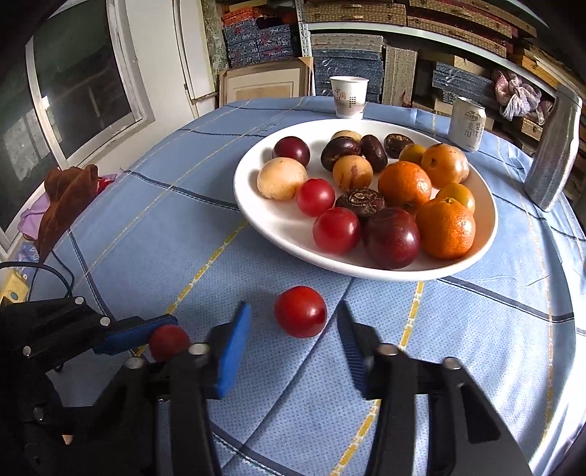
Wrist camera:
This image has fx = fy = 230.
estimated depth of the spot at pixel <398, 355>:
0.073 metres
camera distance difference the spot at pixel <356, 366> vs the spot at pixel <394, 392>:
0.025 metres
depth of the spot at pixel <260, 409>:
0.105 metres
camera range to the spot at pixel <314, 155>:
0.256 metres
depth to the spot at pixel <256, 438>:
0.093 metres
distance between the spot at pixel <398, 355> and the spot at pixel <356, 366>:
0.017 metres
